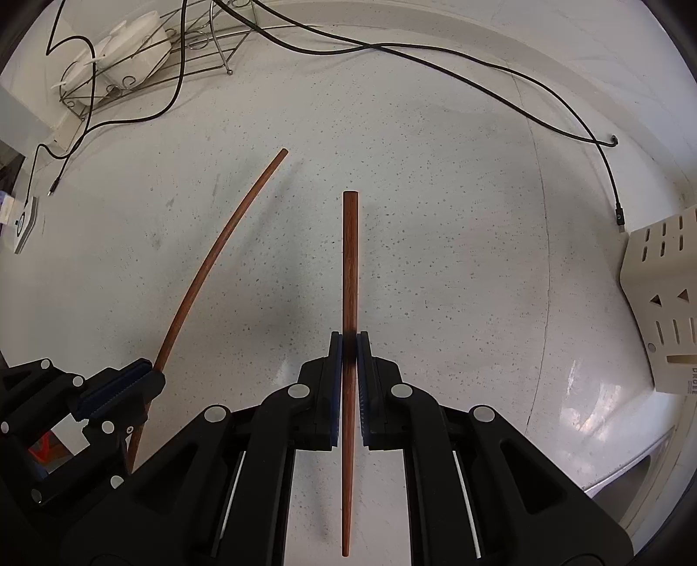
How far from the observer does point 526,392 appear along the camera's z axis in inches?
5.68

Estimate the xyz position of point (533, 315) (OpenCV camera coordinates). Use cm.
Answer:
(13.1, 2.9, 15.3)

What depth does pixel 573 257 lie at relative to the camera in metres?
0.159

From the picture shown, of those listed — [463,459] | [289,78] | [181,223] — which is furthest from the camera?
[289,78]

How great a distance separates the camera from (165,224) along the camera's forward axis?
16.9 cm

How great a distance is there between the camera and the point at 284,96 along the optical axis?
0.185 meters

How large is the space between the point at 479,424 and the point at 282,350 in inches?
4.73

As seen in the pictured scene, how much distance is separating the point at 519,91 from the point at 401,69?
0.130 metres

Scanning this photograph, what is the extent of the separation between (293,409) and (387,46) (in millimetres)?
302

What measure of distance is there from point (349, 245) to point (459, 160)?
0.379 feet

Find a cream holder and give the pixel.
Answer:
(662, 305)

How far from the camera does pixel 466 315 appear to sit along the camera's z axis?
155 millimetres

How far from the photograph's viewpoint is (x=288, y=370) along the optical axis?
5.98 inches

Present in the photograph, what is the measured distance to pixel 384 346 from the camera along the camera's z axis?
0.153m

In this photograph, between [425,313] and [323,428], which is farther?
[425,313]

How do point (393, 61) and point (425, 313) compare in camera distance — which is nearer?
point (425, 313)

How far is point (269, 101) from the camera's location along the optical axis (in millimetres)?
185

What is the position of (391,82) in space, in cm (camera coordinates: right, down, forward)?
(3.9, -16.7, 18.6)
